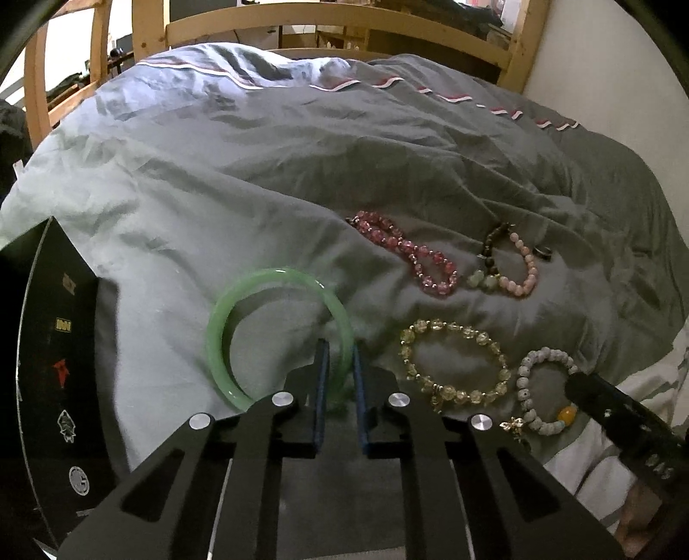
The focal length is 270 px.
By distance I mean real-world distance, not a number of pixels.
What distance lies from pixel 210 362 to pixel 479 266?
0.579 feet

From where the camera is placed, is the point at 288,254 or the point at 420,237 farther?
the point at 420,237

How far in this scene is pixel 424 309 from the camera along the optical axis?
0.478 ft

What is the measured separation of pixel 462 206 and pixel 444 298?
0.083m

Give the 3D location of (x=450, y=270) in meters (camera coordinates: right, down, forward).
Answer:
(0.069, -0.010, 0.159)

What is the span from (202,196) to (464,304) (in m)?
0.185

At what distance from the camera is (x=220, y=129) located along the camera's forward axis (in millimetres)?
226

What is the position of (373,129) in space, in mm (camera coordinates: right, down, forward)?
(30, -149, 220)

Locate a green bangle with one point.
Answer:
[276,336]

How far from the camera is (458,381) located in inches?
5.03

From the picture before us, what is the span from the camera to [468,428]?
63 millimetres

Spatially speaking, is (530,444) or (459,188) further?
(459,188)

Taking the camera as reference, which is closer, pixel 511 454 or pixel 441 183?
pixel 511 454

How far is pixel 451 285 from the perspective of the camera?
0.503 ft

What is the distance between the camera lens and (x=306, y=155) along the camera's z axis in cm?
17.4

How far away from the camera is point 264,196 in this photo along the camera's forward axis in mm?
158

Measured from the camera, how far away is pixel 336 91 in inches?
12.12
